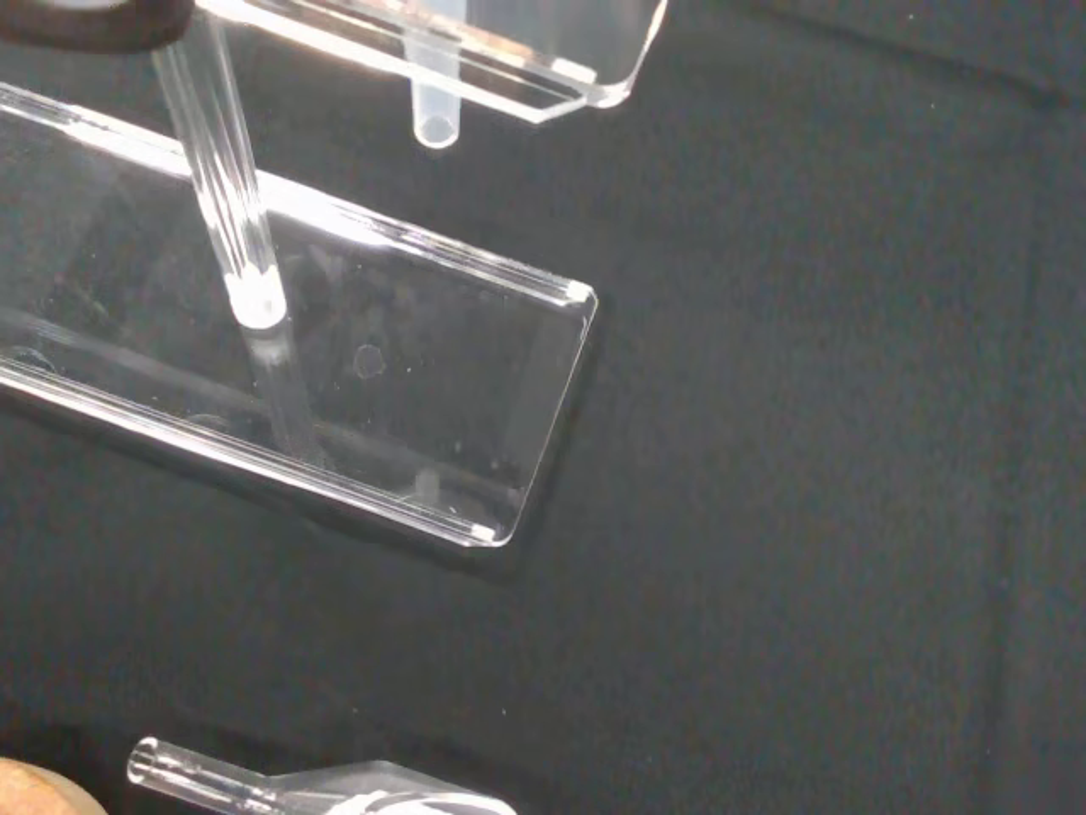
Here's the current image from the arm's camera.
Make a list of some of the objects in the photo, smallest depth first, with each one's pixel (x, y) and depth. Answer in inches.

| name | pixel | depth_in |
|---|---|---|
| clear plastic tray | [530, 60] | 5.8 |
| translucent plastic tube | [436, 112] | 8.6 |
| clear plastic tray | [414, 377] | 12.8 |

